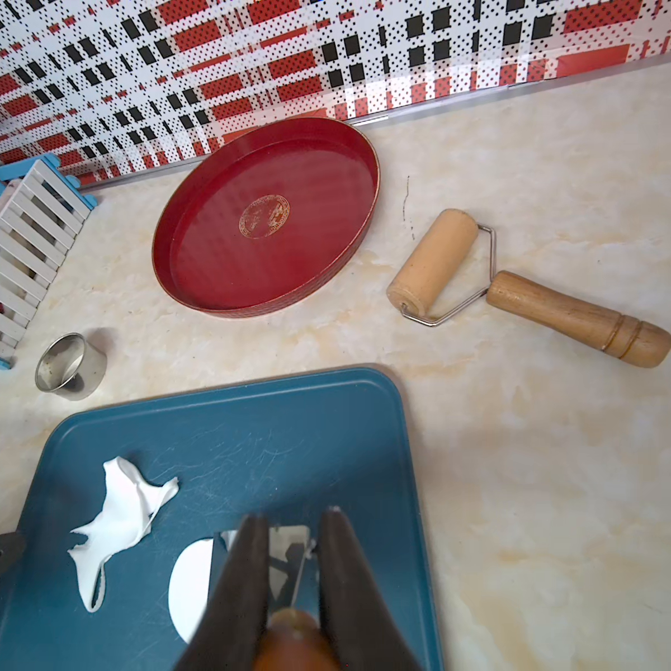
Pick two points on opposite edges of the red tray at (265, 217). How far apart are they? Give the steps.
Real span ≈ 29.9 cm
Edges: (164, 288), (372, 149)
Apparent span = √((372 - 164)² + (288 - 149)²) = 250 px
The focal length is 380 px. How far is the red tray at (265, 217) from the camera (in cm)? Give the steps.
Depth = focal length · real span / apparent span = 380 · 29.9 / 250 = 45.4 cm
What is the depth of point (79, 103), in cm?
61.9
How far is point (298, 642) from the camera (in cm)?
6.0
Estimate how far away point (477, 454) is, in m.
0.276
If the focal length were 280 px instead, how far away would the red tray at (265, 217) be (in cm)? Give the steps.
Depth = focal length · real span / apparent span = 280 · 29.9 / 250 = 33.5 cm
